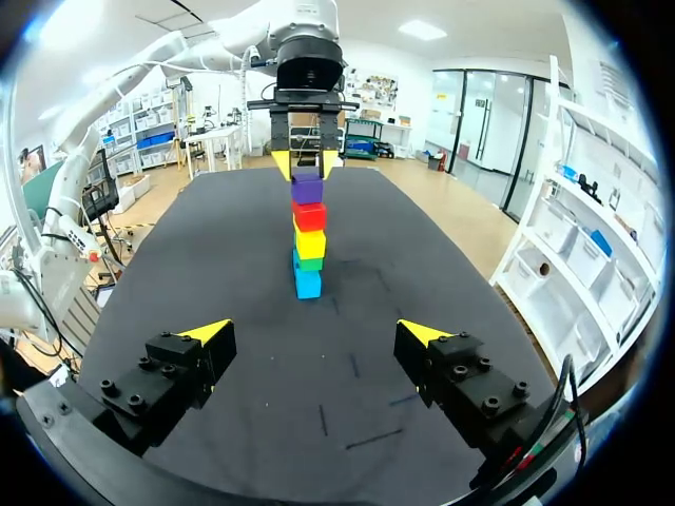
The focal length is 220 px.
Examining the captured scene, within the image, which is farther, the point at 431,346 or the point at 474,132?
the point at 474,132

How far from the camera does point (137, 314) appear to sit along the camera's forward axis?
0.760 ft

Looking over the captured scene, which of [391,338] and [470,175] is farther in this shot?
[470,175]

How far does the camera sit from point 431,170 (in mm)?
3833

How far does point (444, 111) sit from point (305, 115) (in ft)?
9.775

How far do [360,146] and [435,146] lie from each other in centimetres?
184.6

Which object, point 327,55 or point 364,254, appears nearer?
point 327,55

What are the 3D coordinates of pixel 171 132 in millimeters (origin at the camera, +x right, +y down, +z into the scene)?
(-2893, -2165, 3106)

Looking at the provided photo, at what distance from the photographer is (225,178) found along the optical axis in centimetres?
65.9

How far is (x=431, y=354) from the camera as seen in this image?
0.065 metres

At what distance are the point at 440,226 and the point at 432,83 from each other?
394.4 cm

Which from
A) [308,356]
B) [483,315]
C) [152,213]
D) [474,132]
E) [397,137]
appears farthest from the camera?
[397,137]

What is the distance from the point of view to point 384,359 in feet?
0.742

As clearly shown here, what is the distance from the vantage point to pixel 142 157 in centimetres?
318.9

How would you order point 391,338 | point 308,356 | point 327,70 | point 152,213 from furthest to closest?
1. point 152,213
2. point 391,338
3. point 308,356
4. point 327,70

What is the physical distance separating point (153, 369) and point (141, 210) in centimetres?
297.2

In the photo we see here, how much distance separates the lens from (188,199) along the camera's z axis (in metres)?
0.530

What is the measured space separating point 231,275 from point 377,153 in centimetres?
435.6

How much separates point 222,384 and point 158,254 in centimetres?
29.1

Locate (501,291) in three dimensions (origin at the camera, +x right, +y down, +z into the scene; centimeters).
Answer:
(130.6, 33.6, 122.8)

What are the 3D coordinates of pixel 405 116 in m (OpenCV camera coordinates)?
(1.767, -2.792, 3.994)

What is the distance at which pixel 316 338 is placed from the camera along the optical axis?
0.247m

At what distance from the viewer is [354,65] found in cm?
326.1
